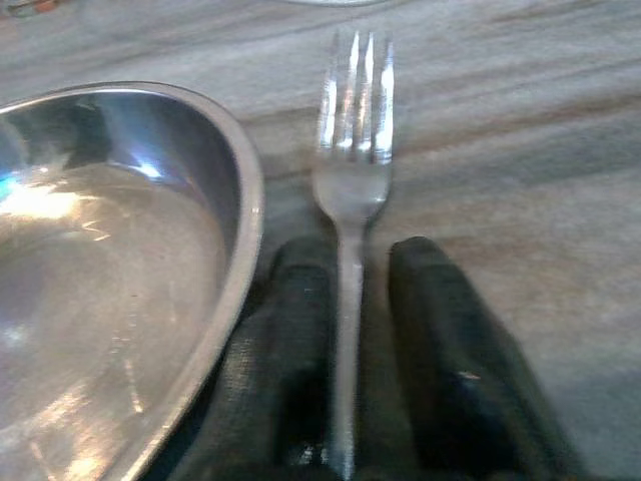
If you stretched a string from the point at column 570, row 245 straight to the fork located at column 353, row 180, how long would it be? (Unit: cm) 5.7 cm
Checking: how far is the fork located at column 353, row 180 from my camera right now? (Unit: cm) 11.8 cm
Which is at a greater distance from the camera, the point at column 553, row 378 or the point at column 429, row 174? the point at column 429, row 174
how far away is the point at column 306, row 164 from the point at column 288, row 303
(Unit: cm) 6.0 cm
